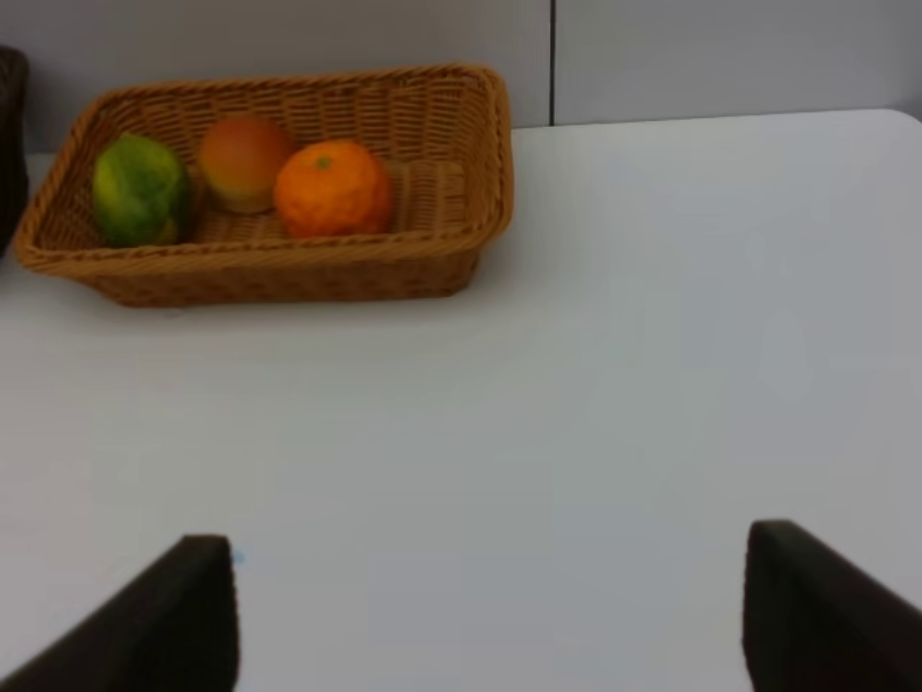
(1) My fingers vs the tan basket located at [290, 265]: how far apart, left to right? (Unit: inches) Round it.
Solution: 4 in to the left or so.
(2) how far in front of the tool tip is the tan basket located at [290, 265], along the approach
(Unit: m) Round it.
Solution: The tan basket located at [290, 265]: 0.38 m.
